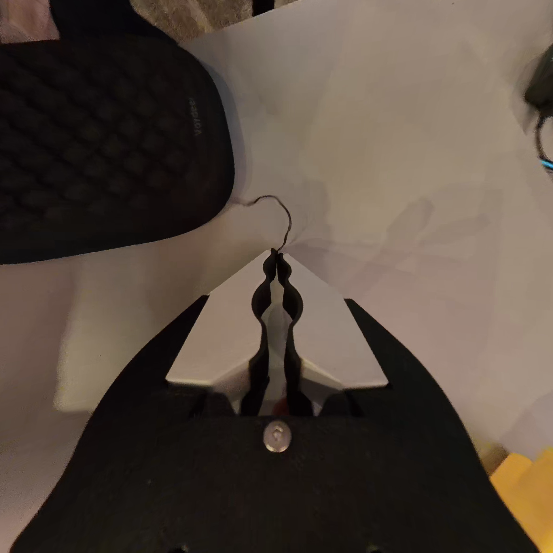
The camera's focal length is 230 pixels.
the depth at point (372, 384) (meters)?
0.064
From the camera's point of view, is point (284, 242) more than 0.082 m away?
yes
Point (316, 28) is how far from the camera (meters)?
0.176
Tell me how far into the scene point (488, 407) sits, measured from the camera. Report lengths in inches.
6.4
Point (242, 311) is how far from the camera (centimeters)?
8.8
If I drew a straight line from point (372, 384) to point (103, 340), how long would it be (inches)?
6.1
